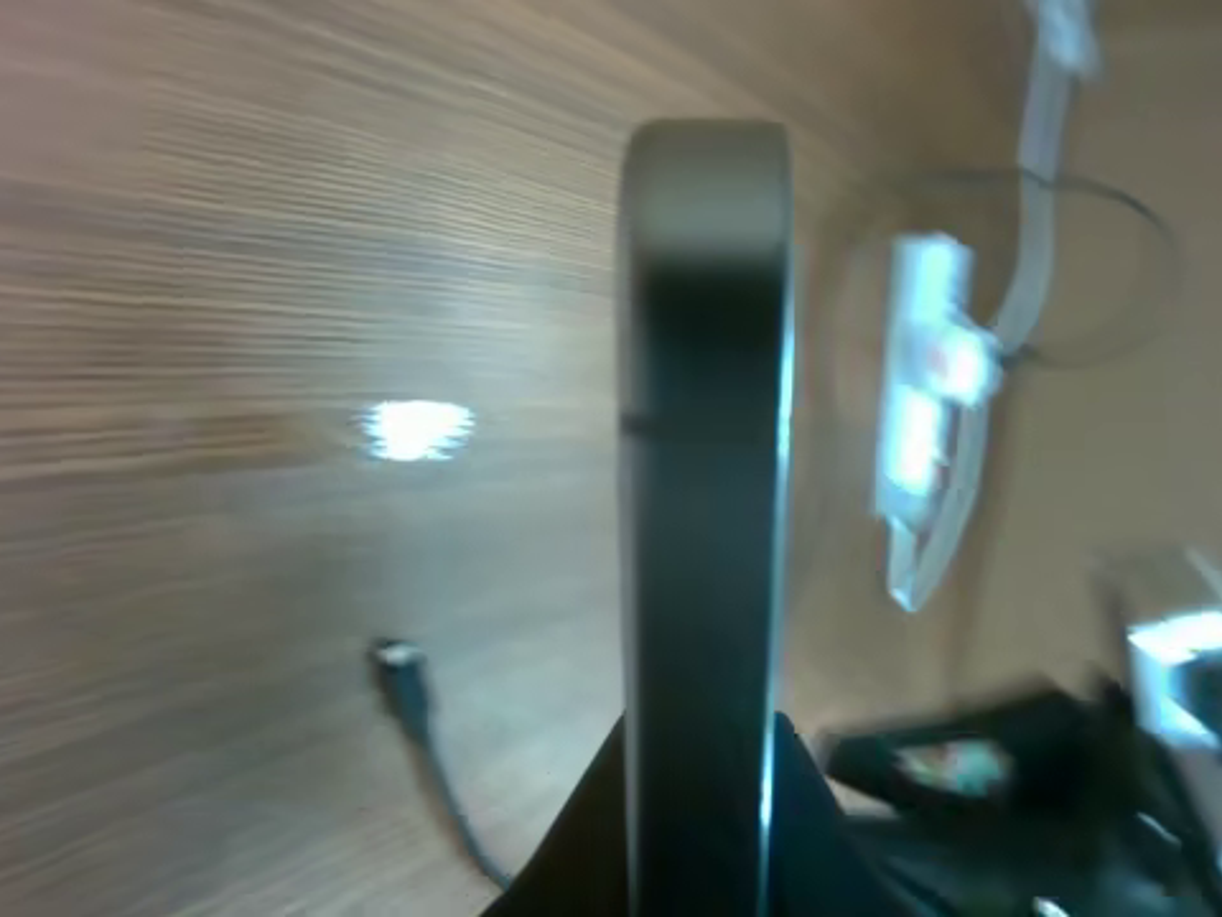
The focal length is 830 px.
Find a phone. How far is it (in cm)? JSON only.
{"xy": [711, 380], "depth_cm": 5.1}
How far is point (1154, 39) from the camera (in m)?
0.79
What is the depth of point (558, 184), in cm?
28.6
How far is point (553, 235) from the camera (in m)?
0.29
